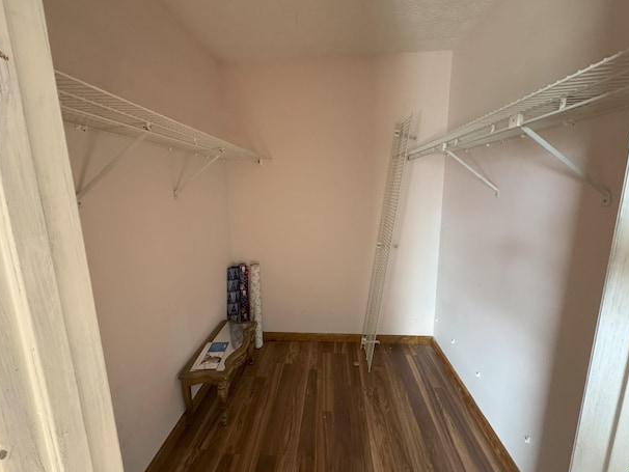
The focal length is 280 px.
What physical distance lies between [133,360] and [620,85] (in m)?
2.26

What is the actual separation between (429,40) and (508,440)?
8.93 ft

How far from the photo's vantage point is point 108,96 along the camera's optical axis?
2.83 feet

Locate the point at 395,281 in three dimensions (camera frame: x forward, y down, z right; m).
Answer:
(2.67, 0.44, 0.79)

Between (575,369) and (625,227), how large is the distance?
1027 mm

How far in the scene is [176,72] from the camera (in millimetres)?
1787

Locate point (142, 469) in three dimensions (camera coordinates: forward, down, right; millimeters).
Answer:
(1512, 1240, -912)

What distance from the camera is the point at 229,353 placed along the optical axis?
2040 millimetres

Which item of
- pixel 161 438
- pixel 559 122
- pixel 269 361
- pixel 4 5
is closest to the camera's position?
pixel 4 5

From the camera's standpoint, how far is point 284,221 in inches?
105

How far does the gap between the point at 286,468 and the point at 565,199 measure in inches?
78.1

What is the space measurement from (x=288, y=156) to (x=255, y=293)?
4.34ft

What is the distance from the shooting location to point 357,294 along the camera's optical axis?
9.00ft

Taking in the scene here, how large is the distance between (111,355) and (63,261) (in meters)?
1.13

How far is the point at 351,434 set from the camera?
5.95 ft

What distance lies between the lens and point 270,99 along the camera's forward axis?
2.44m

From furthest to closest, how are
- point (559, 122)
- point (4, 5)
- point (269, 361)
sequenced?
point (269, 361), point (559, 122), point (4, 5)

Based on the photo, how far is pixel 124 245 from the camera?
4.45 ft

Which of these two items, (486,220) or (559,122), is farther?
(486,220)

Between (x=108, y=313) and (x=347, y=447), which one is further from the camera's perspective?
(x=347, y=447)

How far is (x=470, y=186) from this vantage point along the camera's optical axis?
78.7 inches

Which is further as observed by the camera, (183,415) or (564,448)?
(183,415)

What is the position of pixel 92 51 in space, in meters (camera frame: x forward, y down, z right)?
(1.16, -0.77, -0.92)
